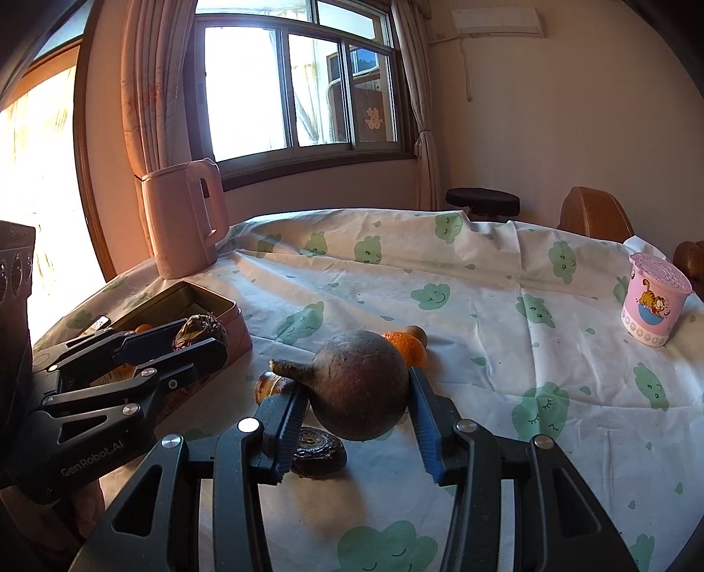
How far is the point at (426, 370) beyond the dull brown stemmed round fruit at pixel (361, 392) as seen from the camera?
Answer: by 114 mm
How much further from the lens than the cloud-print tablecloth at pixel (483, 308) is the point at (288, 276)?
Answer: 93 mm more distance.
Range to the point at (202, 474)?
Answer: The camera is 61 mm from the point at (202, 474).
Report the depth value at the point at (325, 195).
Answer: It's roughly 1561 mm from the lens.
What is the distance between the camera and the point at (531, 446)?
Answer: Close to 61 mm.
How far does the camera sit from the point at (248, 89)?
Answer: I'd estimate 1035 mm.
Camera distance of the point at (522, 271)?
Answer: Depth: 304 mm.
